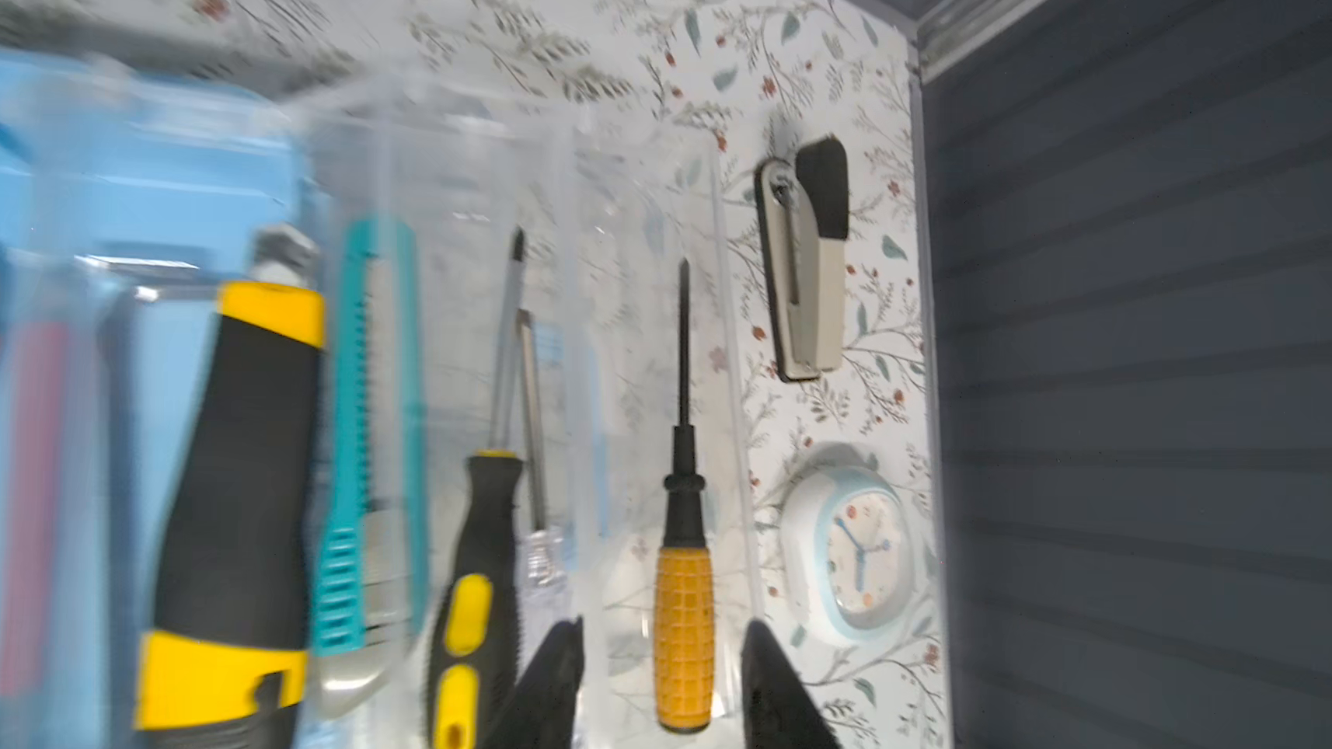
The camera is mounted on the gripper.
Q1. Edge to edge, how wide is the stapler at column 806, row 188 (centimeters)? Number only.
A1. 6

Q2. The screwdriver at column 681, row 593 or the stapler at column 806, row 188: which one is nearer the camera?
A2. screwdriver

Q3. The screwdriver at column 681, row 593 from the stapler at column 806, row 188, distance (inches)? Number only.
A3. 10

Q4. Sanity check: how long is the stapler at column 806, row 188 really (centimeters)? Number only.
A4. 14

